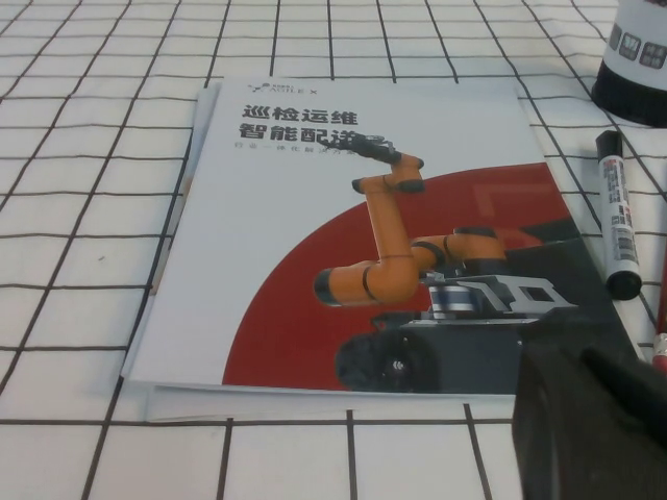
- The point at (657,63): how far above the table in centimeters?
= 3.9
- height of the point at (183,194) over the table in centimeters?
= 0.0
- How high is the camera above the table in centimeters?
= 21.3
